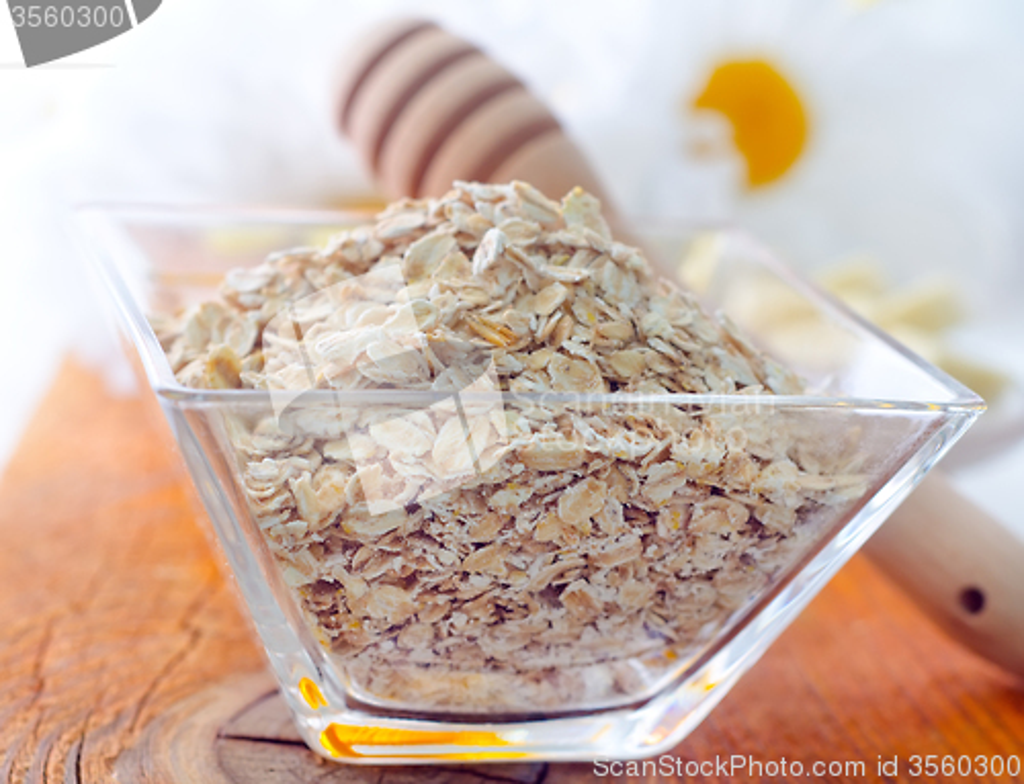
the wooden honey dipper at <449, 117> behind the transparent glass bowl at <543, 588> (depth) = 9 cm
more distant of the spot at <84, 611> / the pile of oat flakes = the spot at <84, 611>
estimated depth of the spot at <226, 226> = 21 cm
the spot at <816, 627> depth from viewpoint = 21 cm
